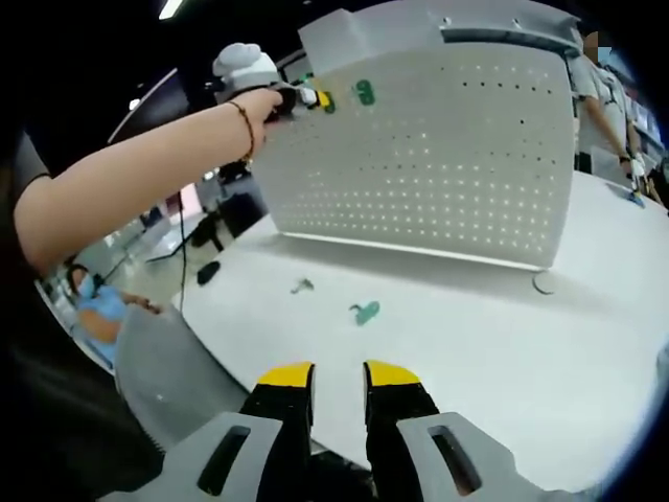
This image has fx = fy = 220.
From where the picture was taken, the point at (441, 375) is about 23.1 cm away.
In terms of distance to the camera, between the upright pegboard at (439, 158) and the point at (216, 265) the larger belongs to the point at (216, 265).
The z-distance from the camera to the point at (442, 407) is 19.7 cm.
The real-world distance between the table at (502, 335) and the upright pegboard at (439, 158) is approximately 27.9 cm.
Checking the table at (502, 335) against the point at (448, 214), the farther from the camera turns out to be the point at (448, 214).
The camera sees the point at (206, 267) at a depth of 62.1 cm.
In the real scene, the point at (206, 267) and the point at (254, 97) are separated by 59.0 cm, point to point.
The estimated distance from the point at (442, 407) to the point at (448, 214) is 29.9 cm.
